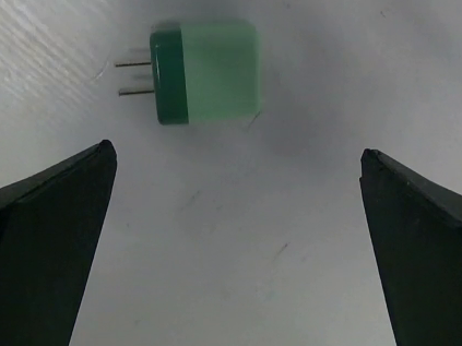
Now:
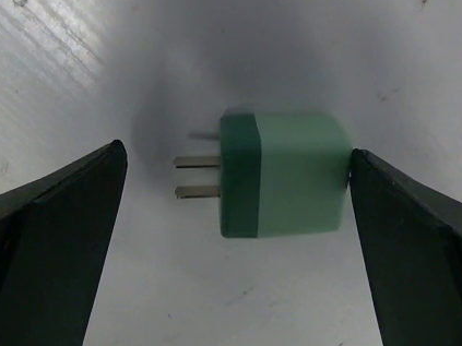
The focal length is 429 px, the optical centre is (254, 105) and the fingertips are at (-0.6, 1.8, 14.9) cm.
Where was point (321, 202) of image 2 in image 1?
[240, 87]
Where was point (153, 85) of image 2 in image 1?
[93, 3]
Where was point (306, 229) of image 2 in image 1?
[230, 110]
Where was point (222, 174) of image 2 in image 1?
[154, 73]
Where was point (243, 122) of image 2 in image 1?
[170, 32]
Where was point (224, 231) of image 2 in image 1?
[161, 121]
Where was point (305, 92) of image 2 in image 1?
[222, 2]
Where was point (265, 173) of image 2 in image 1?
[189, 67]
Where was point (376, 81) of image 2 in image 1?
out of view
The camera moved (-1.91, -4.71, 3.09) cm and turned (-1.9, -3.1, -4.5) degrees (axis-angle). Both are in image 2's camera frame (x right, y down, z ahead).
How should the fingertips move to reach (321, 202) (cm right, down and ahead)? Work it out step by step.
In image 1: (240, 87)
Lens distortion: small
Without the rotation = (240, 87) rotated by (1.9, 3.1, 4.5) degrees = (265, 73)
Parallax in y = 73 - 202 = -129 px
Pixels from centre = 73 - 105 = -32 px
Depth = (focal length * move down - pixels from centre * move ahead) / parallax = (429 * (-4.71) - (-32) * 3.09) / (-129) = (-2020.59 - (-98.88)) / (-129) = -1921.71 / (-129) = 14.9 cm
Right of the camera = (x - centre x) * depth / focal length = (321 - 254) * 14.9 / 429 = 2.3 cm
Down from the camera = (y - centre y) * depth / focal length = (202 - 105) * 14.9 / 429 = 3.4 cm
From the fingertips = (right, down, depth) - fingertips = (2.3, 3.4, 14.9) - (-0.6, 1.8, 14.9) = (2.9, 1.6, 0.0) cm
Is that point where the fingertips would close? maybe
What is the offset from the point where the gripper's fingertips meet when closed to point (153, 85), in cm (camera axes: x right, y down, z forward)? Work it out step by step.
In image 1: (93, 3)
Lens distortion: small
Without the rotation = (93, 3) rotated by (1.9, 3.1, 4.5) degrees = (127, -22)
Parallax in y = -22 - 85 = -107 px
Pixels from centre = -22 - 105 = -127 px
Depth = (focal length * move down - pixels from centre * move ahead) / parallax = (429 * (-4.71) - (-127) * 3.09) / (-107) = (-2020.59 - (-392.43)) / (-107) = -1628.16 / (-107) = 15.2 cm
Right of the camera = (x - centre x) * depth / focal length = (153 - 254) * 15.2 / 429 = -3.6 cm
Down from the camera = (y - centre y) * depth / focal length = (85 - 105) * 15.2 / 429 = -0.7 cm
From the fingertips = (right, down, depth) - fingertips = (-3.6, -0.7, 15.2) - (-0.6, 1.8, 14.9) = (-3.0, -2.5, 0.3) cm
Is that point where the fingertips would close? no
